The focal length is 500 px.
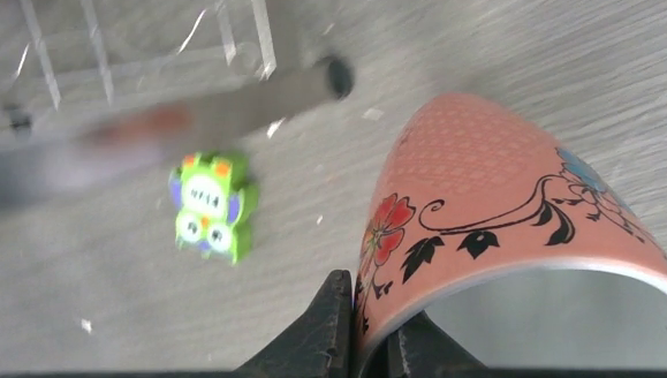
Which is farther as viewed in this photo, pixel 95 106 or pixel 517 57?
pixel 95 106

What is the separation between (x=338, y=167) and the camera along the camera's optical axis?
11.82 inches

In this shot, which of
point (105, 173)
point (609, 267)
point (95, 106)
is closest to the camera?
point (609, 267)

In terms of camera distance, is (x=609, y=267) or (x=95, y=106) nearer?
(x=609, y=267)

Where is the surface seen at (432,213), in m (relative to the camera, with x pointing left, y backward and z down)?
(-0.022, -0.107, 0.005)

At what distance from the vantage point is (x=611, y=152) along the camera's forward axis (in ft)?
0.773

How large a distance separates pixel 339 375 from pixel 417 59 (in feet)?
0.691

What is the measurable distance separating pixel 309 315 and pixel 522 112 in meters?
0.183

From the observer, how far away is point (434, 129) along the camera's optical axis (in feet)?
0.472

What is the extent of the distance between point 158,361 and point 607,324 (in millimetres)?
393

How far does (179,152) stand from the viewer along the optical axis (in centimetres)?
16.9

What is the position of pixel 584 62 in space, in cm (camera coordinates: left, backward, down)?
(-11.9, -22.9, -6.0)

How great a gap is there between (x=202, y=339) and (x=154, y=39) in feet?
0.732

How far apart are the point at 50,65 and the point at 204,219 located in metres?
0.156

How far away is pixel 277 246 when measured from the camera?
0.338 metres

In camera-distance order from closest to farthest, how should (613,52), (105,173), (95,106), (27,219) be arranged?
(105,173)
(613,52)
(95,106)
(27,219)

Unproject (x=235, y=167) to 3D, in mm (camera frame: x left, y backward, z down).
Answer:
(59, -315, -12)

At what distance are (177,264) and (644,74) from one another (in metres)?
0.324

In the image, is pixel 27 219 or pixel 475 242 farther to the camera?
pixel 27 219

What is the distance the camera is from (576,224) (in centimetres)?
9.1

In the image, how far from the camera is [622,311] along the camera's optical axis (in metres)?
0.120

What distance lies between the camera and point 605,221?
0.094 meters

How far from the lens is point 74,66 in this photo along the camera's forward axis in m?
0.358
